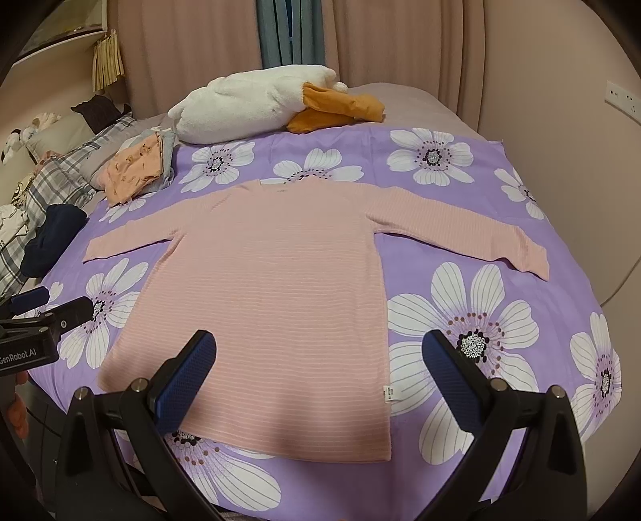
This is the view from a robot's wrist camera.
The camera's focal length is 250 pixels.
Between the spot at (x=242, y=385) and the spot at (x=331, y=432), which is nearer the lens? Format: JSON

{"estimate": "spot at (x=331, y=432)"}

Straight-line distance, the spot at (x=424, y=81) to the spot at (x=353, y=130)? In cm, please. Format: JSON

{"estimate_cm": 92.9}

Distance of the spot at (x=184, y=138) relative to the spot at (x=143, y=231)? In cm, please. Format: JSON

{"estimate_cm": 38.6}

